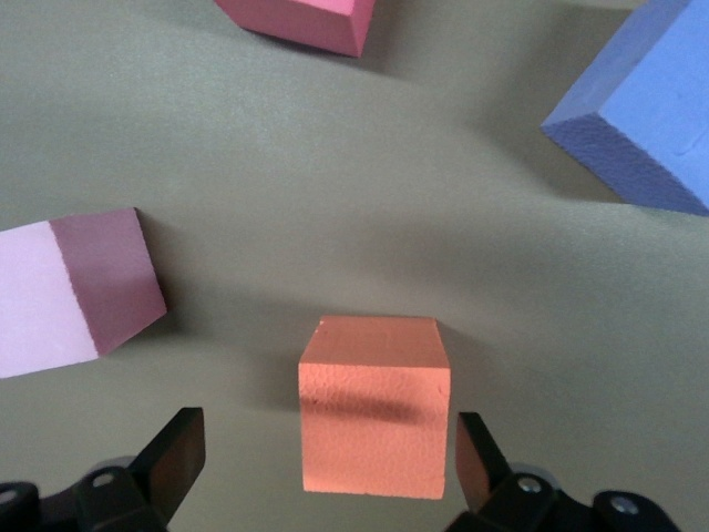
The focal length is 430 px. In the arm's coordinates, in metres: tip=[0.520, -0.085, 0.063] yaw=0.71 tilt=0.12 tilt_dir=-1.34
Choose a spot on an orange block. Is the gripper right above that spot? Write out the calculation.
Orange block: pixel (374, 419)
Spot straight below the gripper: (333, 420)
Gap right in the image ~ 0.017 m
Gap up in the image ~ 0.001 m
Image right, in the arm's axes = (cos(yaw), sin(yaw)) = (cos(0.71), sin(0.71)) = (0.758, 0.652)
Image up, in the arm's axes = (-sin(yaw), cos(yaw)) = (-0.652, 0.758)
Move = gap right * image right + gap up * image up = 0.017 * (0.758, 0.652) + 0.001 * (-0.652, 0.758) = (0.012, 0.012) m
Target = tip + move = (0.520, -0.085) + (0.012, 0.012) = (0.532, -0.073) m
Distance to move = sqrt(0.012**2 + 0.012**2) = 0.017 m
Lined up (within 0.02 m)? 0.017 < 0.02, so yes
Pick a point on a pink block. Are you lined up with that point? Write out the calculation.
Pink block: pixel (67, 304)
Spot straight below the gripper: (333, 420)
Gap right in the image ~ -0.106 m
Gap up in the image ~ 0.048 m
Image right, in the arm's axes = (cos(yaw), sin(yaw)) = (cos(0.71), sin(0.71)) = (0.758, 0.652)
Image up, in the arm's axes = (-sin(yaw), cos(yaw)) = (-0.652, 0.758)
Move = gap right * image right + gap up * image up = -0.106 * (0.758, 0.652) + 0.048 * (-0.652, 0.758) = (-0.112, -0.033) m
Target = tip + move = (0.520, -0.085) + (-0.112, -0.033) = (0.408, -0.118) m
Distance to move = sqrt((-0.112)**2 + (-0.033)**2) = 0.117 m
Lined up (within 0.02 m)? 0.117 >= 0.02, so no
